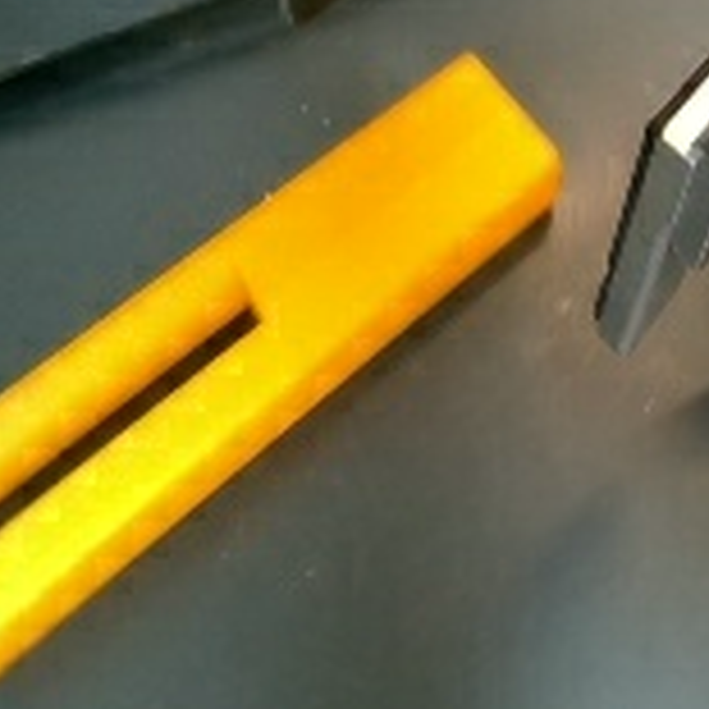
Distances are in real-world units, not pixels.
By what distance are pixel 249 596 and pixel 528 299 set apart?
3.19 inches

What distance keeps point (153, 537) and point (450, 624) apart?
6.2 centimetres

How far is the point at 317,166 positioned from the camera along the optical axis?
0.174m

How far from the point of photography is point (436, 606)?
0.147 m

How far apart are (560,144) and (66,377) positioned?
0.424 ft

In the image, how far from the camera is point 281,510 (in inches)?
6.23

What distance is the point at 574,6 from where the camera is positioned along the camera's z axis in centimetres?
20.7

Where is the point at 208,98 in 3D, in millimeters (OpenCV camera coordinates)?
(-42, -56, 207)

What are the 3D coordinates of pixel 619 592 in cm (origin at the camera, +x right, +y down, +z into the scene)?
(5.3, 3.6, 14.3)

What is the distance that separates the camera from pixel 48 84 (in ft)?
0.710

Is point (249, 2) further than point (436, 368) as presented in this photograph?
Yes

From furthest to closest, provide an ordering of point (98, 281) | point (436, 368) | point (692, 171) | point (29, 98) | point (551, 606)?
point (29, 98), point (98, 281), point (436, 368), point (551, 606), point (692, 171)

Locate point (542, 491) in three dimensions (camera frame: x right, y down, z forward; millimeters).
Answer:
(40, 22, 153)

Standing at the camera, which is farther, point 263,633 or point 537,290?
point 537,290

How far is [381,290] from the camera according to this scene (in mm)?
159

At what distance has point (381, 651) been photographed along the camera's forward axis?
0.145 m

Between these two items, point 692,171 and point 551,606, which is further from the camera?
point 551,606

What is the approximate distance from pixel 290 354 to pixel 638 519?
78 millimetres

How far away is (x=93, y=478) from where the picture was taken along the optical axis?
14.9cm

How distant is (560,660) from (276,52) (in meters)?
0.147

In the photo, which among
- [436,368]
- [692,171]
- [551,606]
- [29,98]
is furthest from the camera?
[29,98]

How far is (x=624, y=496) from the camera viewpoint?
15.0 cm
